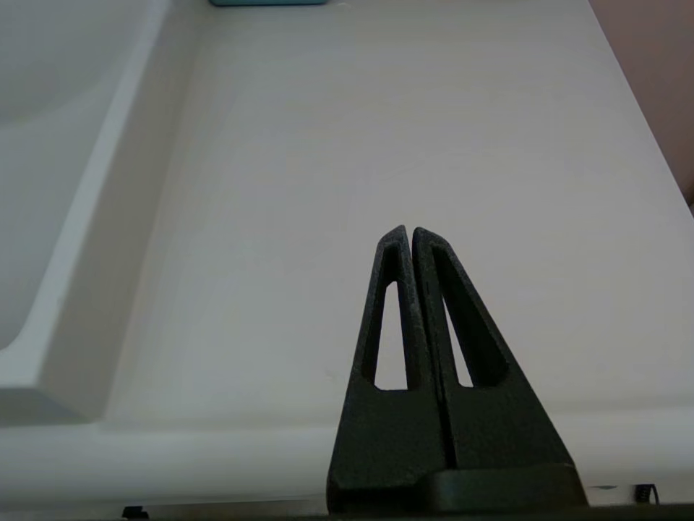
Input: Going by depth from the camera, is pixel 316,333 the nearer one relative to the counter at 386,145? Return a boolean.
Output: True
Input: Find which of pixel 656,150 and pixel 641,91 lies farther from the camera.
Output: Pixel 641,91.
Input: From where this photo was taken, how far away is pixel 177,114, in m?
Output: ~0.378 m.
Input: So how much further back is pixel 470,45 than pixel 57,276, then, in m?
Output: ~0.168 m.
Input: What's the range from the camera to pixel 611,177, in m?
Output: ~0.330 m.
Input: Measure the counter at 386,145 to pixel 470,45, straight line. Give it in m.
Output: ~0.147 m.
